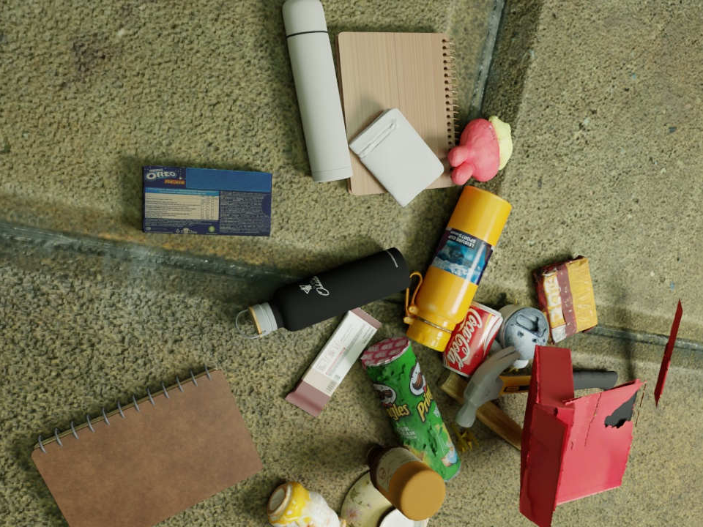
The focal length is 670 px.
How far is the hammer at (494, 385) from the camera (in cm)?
105.9
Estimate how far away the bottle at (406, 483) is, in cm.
92.3
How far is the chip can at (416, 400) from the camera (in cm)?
96.8
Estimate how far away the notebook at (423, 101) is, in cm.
92.3
